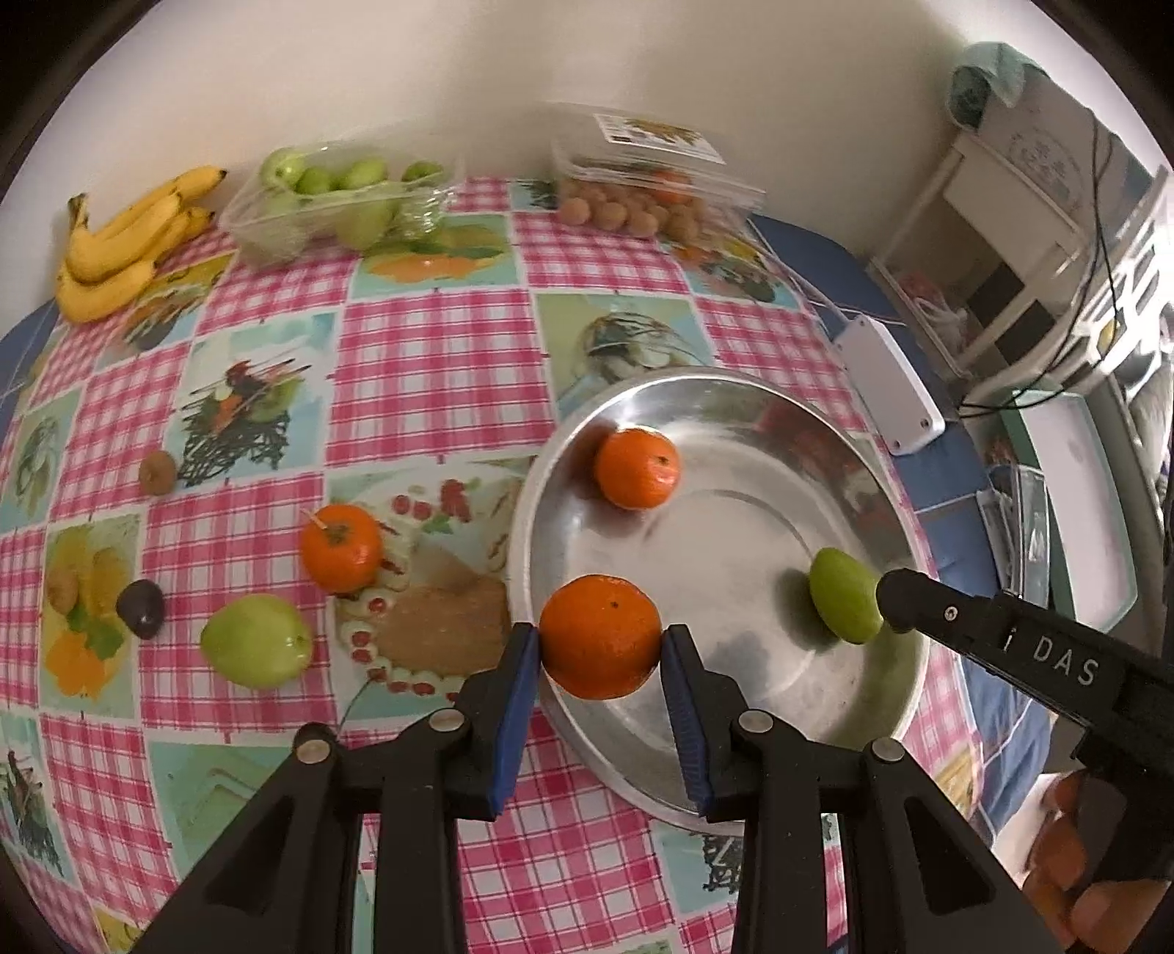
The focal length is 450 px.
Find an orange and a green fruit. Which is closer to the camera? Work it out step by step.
Orange: pixel (596, 627), depth ≈ 11.4 cm
Green fruit: pixel (841, 584), depth ≈ 20.2 cm
Compare the depths: 11.4 < 20.2
Answer: orange
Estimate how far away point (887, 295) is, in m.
0.457
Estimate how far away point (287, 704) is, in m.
0.149
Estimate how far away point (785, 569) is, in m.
0.231
